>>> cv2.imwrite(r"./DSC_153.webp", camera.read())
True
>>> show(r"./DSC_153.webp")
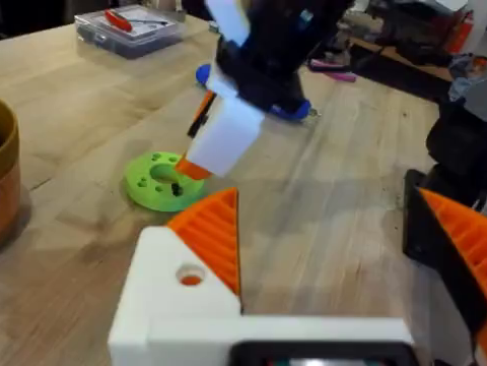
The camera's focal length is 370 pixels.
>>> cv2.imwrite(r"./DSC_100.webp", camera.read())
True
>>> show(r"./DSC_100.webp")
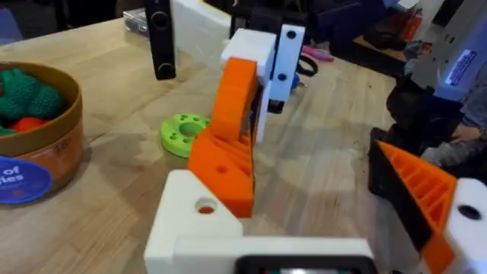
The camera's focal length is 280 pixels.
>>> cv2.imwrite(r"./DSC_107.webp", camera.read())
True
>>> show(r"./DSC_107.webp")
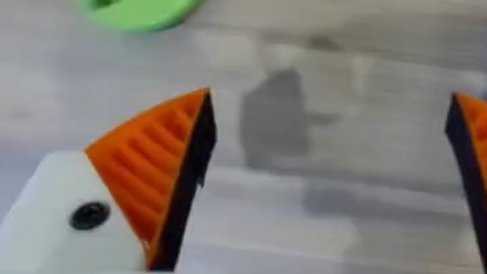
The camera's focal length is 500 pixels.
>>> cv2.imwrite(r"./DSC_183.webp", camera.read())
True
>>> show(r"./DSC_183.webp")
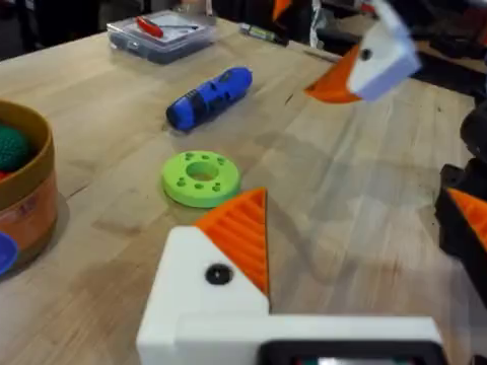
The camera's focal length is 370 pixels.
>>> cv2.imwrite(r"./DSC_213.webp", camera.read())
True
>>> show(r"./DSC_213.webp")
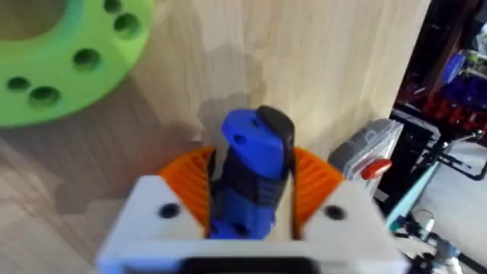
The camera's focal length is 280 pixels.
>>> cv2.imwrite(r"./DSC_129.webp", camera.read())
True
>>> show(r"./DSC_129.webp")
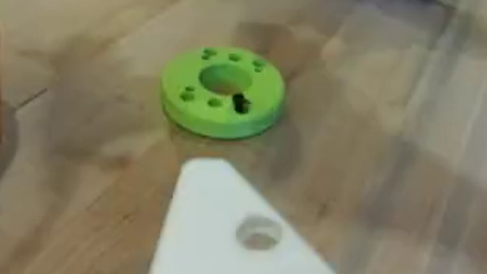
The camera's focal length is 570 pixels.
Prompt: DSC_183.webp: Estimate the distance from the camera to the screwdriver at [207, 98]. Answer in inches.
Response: 21.6 in

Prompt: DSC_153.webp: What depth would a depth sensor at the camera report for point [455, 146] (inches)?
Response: 16.2 in

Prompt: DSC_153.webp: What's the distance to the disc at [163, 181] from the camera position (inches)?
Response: 16.8 in

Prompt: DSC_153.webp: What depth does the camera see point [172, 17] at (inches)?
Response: 34.2 in

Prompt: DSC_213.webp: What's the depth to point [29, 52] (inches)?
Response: 3.4 in

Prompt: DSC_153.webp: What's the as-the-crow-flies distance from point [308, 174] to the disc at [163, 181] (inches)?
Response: 8.1 in

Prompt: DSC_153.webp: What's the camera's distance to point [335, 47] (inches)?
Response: 52.8 in

